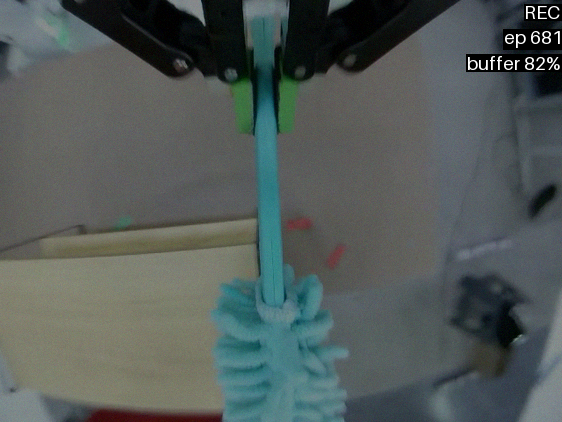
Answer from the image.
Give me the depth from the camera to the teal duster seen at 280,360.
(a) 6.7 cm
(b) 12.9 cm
b
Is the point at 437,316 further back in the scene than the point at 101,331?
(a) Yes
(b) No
a
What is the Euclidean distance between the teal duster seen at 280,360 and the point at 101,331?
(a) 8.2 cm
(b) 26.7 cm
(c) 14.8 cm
b
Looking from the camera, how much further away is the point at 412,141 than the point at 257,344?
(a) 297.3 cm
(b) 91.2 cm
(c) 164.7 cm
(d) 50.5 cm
d
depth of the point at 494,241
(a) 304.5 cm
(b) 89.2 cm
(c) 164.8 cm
c
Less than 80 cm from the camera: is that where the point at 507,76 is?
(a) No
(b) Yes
a
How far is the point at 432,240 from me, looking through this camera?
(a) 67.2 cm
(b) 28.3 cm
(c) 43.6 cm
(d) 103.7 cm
a
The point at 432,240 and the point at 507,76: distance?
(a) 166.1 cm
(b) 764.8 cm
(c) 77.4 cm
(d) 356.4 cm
a
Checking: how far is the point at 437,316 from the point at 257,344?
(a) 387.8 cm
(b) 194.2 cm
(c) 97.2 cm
b
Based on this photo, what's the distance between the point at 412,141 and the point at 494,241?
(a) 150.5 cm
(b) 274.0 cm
a
